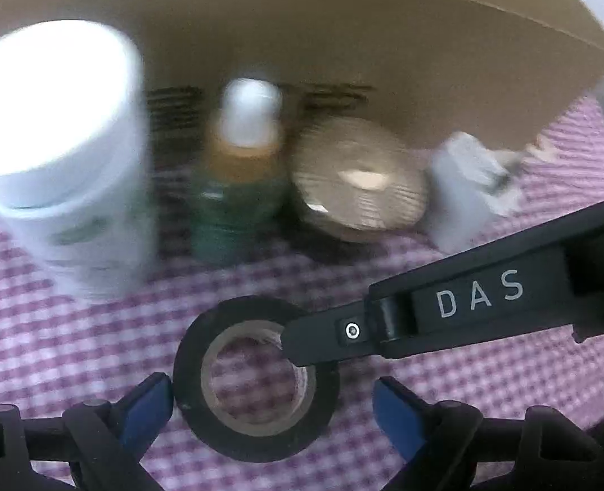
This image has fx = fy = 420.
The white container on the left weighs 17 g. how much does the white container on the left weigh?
17 g
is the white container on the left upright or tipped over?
It's standing upright.
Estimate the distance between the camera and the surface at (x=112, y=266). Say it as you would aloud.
Thirteen centimetres.
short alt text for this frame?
Gripper over a checked cloth with small household items
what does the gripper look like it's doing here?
It looks to be reaching for or handling the black ring on the checked cloth.
